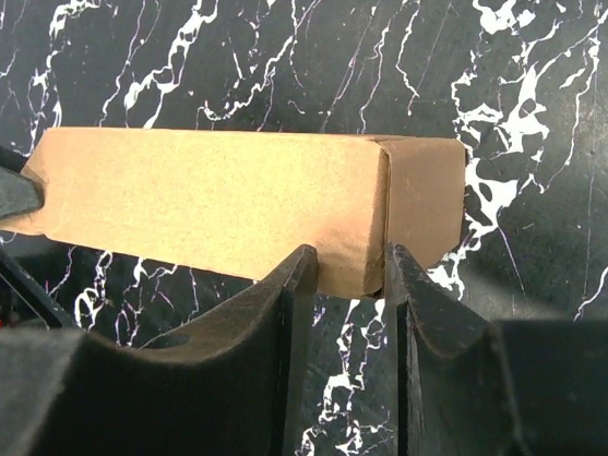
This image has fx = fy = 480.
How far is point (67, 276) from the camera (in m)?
0.372
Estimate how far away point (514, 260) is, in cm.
22.2
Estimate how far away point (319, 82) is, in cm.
26.6
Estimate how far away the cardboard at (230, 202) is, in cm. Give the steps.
True size ≈ 5.0 cm
Edges: (229, 273), (233, 132)
Size in pixels = √((233 - 229)² + (273 - 132)²) = 141 px
Depth = focal length × true size / size in pixels = 480 × 5.0 / 141 = 17.0 cm
